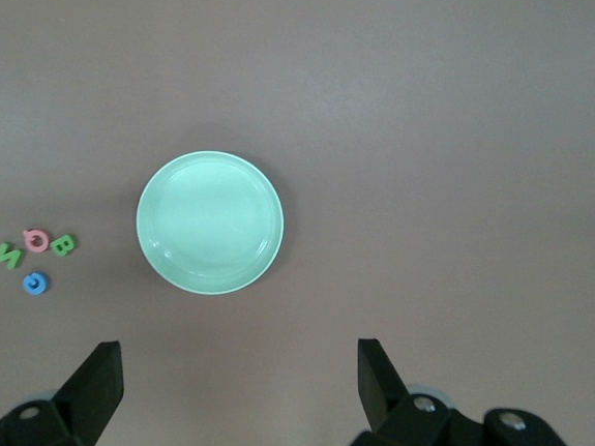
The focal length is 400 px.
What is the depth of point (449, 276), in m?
0.579
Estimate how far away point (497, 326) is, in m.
0.591
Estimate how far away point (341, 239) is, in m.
0.570
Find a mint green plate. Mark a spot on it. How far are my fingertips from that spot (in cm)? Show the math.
Where the fingertips would meet: pixel (239, 347), depth: about 16.4 cm
Mint green plate: pixel (209, 210), depth: about 56.0 cm
Forward = object depth - fingertip depth = 56.0 - 16.4 = 39.6 cm
Right of the fingertips: about -6.8 cm
Down from the fingertips: about -4.7 cm
Straight-line distance = sqrt(forward^2 + right^2 + down^2) = sqrt(39.6^2 + (-6.8)^2 + (-4.7)^2) = 40.5 cm
